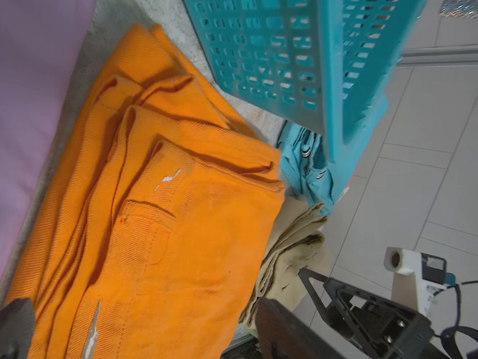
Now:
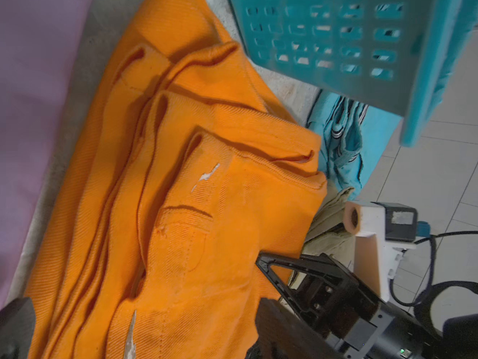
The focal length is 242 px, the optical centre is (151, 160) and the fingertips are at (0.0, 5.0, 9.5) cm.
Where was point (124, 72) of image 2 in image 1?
[102, 95]
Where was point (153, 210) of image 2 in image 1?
[120, 202]
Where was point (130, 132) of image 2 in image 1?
[108, 142]
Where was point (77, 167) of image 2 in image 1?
[64, 169]
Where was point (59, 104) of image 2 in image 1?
[55, 118]
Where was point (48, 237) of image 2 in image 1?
[37, 226]
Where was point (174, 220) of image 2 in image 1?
[137, 213]
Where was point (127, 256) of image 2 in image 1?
[101, 243]
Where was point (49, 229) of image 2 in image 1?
[38, 219]
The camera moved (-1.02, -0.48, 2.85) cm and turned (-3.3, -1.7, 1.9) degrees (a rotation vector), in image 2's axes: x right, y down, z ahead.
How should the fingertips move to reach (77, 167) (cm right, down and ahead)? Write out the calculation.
In image 1: (64, 169)
Lens distortion: small
Without the rotation = (64, 169) rotated by (3.3, 1.7, -1.9) degrees = (72, 158)
Shift in y = 158 - 167 = -9 px, too small to triangulate
Estimated depth: about 11.0 cm
Right of the camera = (x - centre x) * depth / focal length = (77 - 151) * 11.0 / 242 = -3.4 cm
Down from the camera = (y - centre y) * depth / focal length = (167 - 160) * 11.0 / 242 = 0.3 cm
Offset = (right, down, depth) - fingertips = (-3.4, 0.3, 11.0) - (0.0, 5.0, 9.5) = (-3.4, -4.7, 1.5) cm
Would closing now pinch that exact spot? no
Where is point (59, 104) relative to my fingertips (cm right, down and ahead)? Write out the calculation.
In image 1: (55, 118)
Lens distortion: small
Without the rotation = (55, 118) rotated by (3.3, 1.7, -1.9) degrees = (61, 107)
Shift in y = 107 - 104 = 3 px, too small to triangulate
Estimated depth: about 10.4 cm
Right of the camera = (x - centre x) * depth / focal length = (59 - 151) * 10.4 / 242 = -4.0 cm
Down from the camera = (y - centre y) * depth / focal length = (104 - 160) * 10.4 / 242 = -2.4 cm
Offset = (right, down, depth) - fingertips = (-4.0, -2.4, 10.4) - (0.0, 5.0, 9.5) = (-4.0, -7.4, 0.9) cm
Would closing now pinch that exact spot? no
